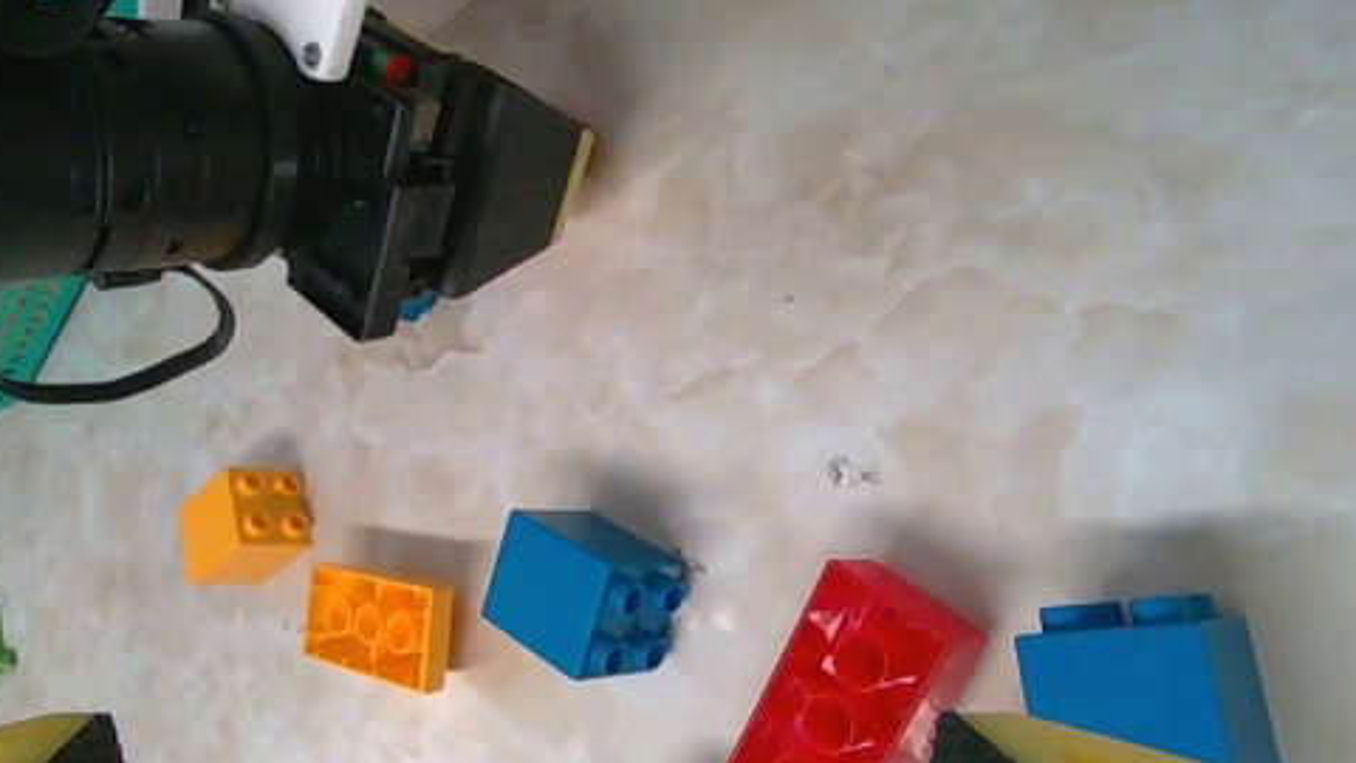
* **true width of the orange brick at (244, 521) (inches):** 2.0
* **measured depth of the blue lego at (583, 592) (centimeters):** 27.9
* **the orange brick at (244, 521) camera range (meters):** 0.400
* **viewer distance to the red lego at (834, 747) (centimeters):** 23.7
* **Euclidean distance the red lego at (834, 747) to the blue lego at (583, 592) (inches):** 2.8
